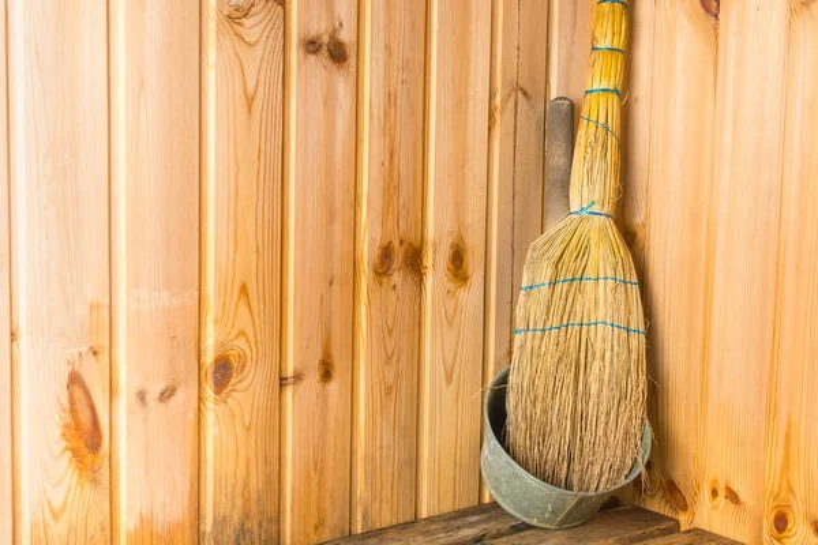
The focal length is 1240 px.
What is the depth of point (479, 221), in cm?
190.3
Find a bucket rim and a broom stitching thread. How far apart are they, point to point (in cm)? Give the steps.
Bucket rim: at (543, 483), depth ≈ 174.7 cm
Broom stitching thread: at (580, 324), depth ≈ 181.5 cm
Offset across the image ≈ 22.8 cm
Depth offset = 181.5 - 174.7 = 6.8 cm
Straight-line distance = √(offset across the image² + depth offset²) = √(22.8² + 6.8²) = 23.8 cm
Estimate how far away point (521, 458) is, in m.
1.819
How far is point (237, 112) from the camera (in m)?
1.665
